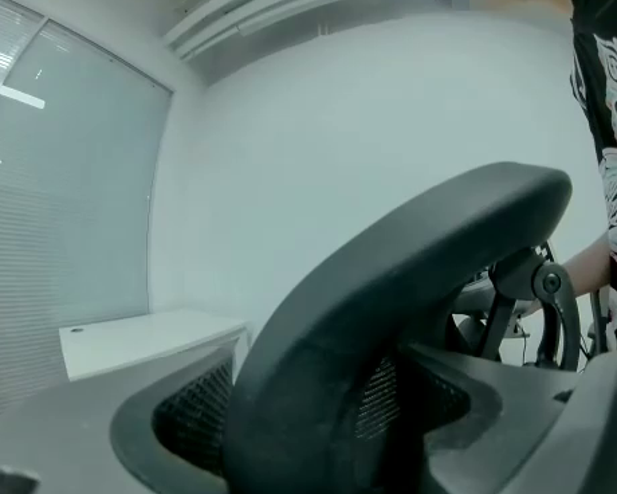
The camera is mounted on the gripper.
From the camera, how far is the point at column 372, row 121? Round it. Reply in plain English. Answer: From the viewpoint of this photo, the point at column 372, row 121 is 91 cm away.
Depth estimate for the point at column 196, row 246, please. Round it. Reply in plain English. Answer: The camera depth at the point at column 196, row 246 is 131 cm.
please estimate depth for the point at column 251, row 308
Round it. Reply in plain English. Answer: The camera's distance to the point at column 251, row 308 comes out to 111 cm.
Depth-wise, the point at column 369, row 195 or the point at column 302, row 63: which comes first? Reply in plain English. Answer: In the comparison between the point at column 369, row 195 and the point at column 302, row 63, the closer to the camera is the point at column 369, row 195.
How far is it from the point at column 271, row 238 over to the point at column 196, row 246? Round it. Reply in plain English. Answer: distance from the point at column 271, row 238 to the point at column 196, row 246 is roughly 62 cm
